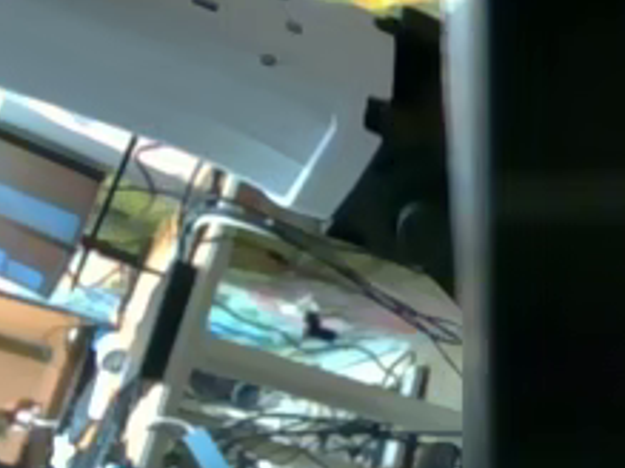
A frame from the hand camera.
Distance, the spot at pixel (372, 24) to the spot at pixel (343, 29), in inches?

0.5 inches

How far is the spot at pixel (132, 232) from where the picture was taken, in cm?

198.2 centimetres

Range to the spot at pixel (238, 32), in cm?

30.2 centimetres

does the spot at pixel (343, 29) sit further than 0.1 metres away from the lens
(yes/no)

Yes

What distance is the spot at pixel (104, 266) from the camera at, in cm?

219.3 centimetres

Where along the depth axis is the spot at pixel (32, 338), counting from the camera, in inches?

146.1 inches

